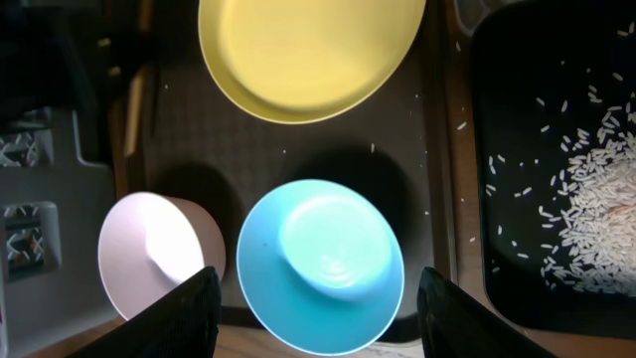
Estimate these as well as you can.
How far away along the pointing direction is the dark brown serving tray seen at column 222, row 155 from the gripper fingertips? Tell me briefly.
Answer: 8.0 inches more.
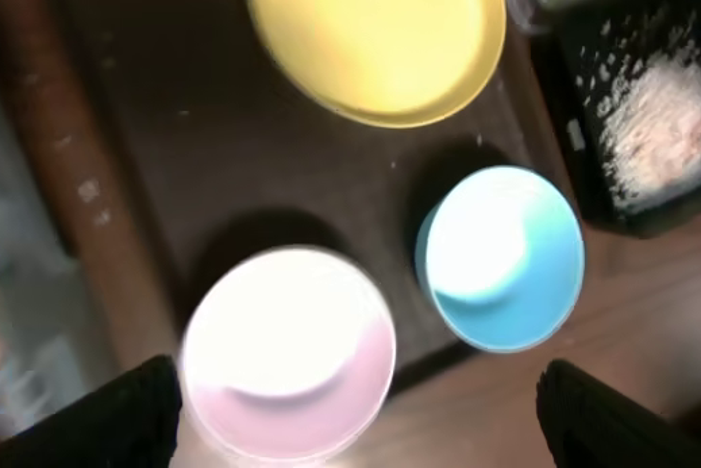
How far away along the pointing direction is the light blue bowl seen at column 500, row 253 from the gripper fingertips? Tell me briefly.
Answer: 8.7 inches more.
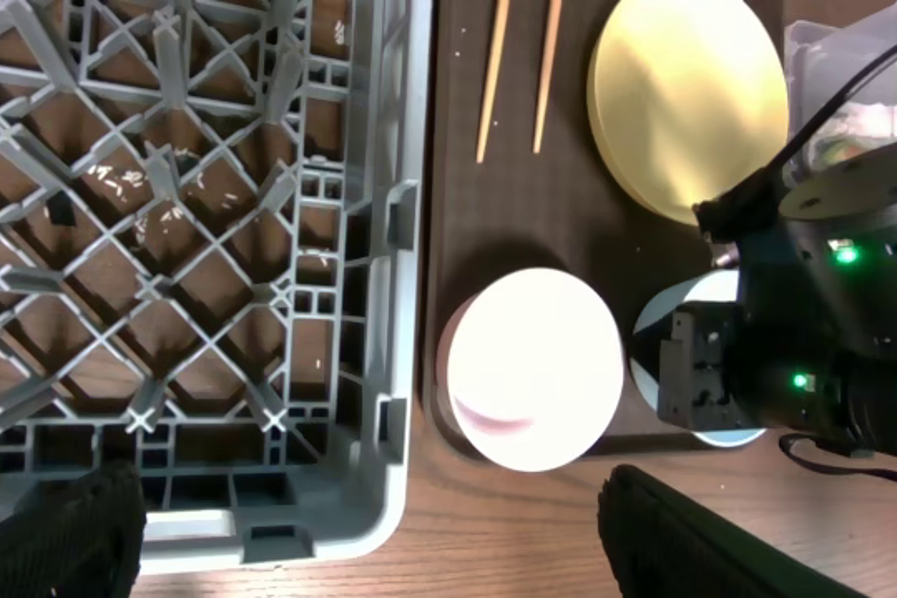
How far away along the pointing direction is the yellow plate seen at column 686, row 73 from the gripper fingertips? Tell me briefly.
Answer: 14.7 inches more.
